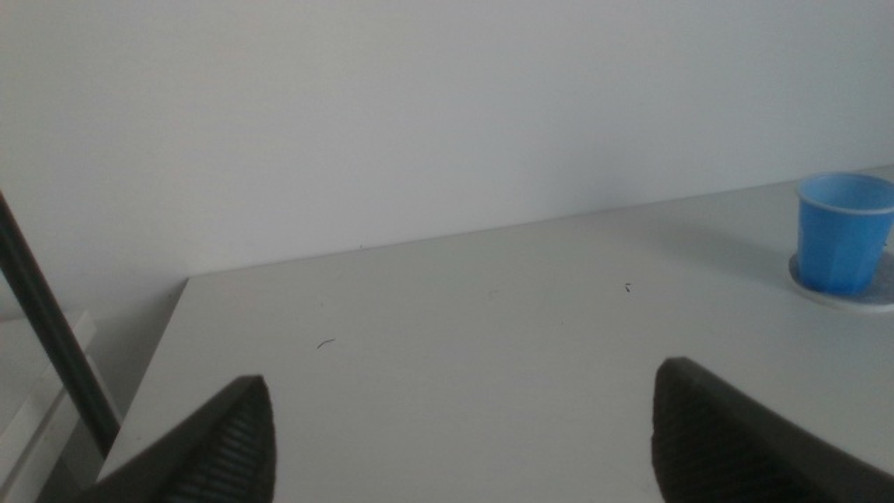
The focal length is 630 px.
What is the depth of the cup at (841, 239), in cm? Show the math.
Actual size ~ 9.9 cm
Edge pixels: (841, 172), (841, 296)
Size in pixels = 296 - 172 = 124 px
Distance from the camera = focal length * actual size / size in pixels = 630 * 9.9 / 124 = 50.3 cm
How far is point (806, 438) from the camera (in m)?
0.087
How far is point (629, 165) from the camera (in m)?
0.654
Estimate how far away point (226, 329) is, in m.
0.565
